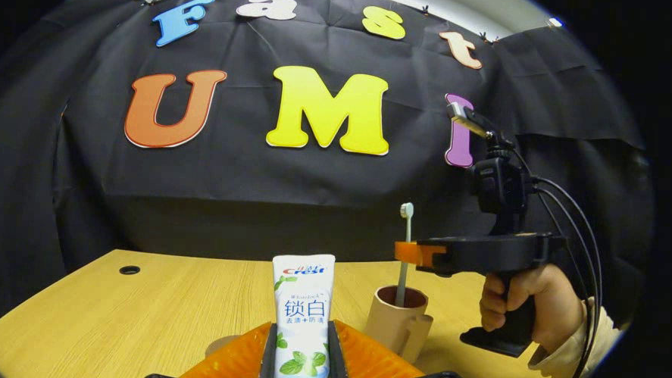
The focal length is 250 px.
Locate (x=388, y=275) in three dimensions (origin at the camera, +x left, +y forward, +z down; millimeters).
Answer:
(-141, 578, 246)

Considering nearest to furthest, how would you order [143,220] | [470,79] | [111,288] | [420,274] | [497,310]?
1. [497,310]
2. [111,288]
3. [143,220]
4. [420,274]
5. [470,79]

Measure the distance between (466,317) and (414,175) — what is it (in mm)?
476

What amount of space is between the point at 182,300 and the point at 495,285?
1.505 ft

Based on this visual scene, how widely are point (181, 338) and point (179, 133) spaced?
534 mm

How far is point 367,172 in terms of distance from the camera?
2.215ft

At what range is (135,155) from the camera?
1.545ft

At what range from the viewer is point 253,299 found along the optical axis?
376 mm

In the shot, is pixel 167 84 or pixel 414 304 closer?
pixel 414 304

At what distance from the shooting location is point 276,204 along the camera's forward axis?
595mm

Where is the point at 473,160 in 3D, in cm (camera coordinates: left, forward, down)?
(-48.8, 76.3, -13.1)

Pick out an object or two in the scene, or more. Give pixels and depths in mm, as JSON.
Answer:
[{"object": "white toothpaste tube", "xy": [303, 304], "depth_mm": 117}, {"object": "tan cup", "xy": [390, 320], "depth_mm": 236}, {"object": "pale toothbrush", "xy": [402, 286], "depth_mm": 278}]

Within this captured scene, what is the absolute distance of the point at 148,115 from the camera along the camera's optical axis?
484 mm

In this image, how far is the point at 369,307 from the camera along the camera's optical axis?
1.294 feet

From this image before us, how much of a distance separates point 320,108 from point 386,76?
27.7 centimetres

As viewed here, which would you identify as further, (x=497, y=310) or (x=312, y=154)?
(x=312, y=154)

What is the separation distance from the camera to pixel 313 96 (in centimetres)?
62.9

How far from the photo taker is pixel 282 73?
604mm
